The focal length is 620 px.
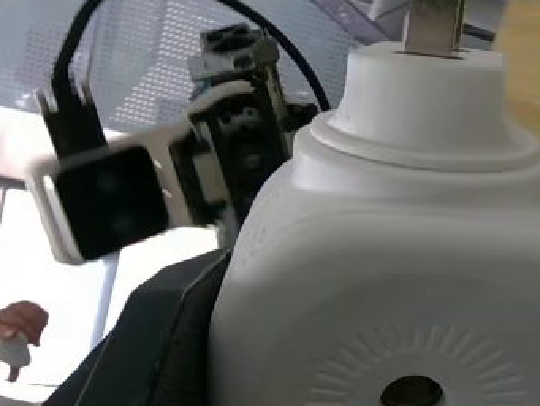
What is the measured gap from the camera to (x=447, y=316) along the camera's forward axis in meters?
0.074

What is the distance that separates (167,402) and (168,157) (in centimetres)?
18.2

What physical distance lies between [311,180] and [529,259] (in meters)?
0.030

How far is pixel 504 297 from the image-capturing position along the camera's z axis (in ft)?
0.237

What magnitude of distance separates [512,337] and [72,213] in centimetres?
19.4

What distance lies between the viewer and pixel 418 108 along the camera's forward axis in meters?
0.076

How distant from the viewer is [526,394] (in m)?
0.077

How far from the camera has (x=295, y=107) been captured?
248mm

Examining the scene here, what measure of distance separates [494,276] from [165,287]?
0.137 ft

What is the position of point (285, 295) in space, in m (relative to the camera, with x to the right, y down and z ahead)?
(0.002, 0.011, 0.074)

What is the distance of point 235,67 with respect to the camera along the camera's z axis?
24.4 centimetres

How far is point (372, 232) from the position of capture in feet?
0.238

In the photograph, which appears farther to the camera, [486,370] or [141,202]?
[141,202]

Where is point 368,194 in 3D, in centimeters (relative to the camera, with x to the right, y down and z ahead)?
(1.2, -0.1, 7.8)

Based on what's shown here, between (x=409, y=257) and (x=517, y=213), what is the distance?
1.6cm

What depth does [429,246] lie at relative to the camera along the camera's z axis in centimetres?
7.2

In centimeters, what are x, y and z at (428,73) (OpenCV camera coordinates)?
(2.0, -1.6, 7.5)

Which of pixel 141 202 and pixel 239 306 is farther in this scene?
pixel 141 202

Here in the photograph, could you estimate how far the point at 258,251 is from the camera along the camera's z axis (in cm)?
7.8

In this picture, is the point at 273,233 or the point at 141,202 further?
the point at 141,202

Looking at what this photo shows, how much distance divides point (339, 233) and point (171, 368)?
0.024 metres
